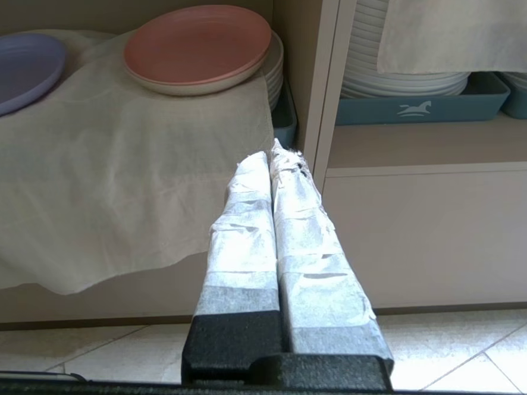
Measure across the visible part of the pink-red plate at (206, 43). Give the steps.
Real size: about 19.1 cm
Endpoints: (124, 57), (271, 33)
Size in pixels = sqrt((271 - 124)^2 + (57 - 33)^2) = 149 px
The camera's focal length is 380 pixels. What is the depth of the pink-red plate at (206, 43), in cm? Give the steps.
Distance = focal length * real size / size in pixels = 380 * 19.1 / 149 = 48.7 cm
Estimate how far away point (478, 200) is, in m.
0.510
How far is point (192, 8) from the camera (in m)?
0.556
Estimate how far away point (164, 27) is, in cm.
54.5
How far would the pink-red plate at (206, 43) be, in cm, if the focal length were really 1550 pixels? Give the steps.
Distance = focal length * real size / size in pixels = 1550 * 19.1 / 149 = 198.7 cm
